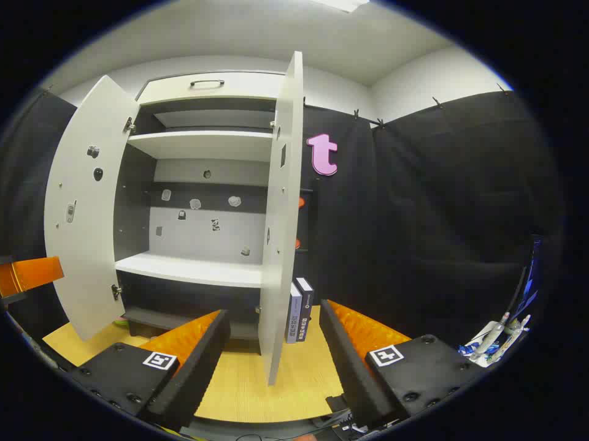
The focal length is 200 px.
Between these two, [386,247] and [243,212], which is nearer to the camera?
[243,212]

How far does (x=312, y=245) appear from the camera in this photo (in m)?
1.04

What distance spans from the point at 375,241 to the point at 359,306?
48.9cm

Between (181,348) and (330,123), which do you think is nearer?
(181,348)

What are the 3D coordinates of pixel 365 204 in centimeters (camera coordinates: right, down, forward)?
(43.2, -11.1, 111.6)

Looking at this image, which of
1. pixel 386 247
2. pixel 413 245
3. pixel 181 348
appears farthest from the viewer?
pixel 386 247

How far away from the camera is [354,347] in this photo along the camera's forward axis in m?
0.08

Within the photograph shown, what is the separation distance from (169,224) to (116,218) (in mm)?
232

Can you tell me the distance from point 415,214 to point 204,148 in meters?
1.06

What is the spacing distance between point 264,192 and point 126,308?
736 millimetres

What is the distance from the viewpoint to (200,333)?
0.09m

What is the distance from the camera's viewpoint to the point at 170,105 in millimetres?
441

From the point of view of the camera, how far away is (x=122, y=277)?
0.43m

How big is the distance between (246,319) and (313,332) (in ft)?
1.12

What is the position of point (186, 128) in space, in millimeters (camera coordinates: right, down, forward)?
(-429, -438, 631)

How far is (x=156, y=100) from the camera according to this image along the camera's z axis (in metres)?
0.39

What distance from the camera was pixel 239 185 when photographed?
0.71 m

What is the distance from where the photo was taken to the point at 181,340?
0.08 meters

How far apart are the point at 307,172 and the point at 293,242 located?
847mm

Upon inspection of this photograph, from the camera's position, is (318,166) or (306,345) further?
(318,166)

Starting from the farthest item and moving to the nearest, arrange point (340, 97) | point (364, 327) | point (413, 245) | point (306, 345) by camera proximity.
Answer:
point (340, 97) > point (413, 245) > point (306, 345) > point (364, 327)

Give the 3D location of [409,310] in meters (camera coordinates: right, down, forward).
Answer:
(0.656, 0.550, 0.830)

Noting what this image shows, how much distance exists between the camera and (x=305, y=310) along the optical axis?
2.110 ft
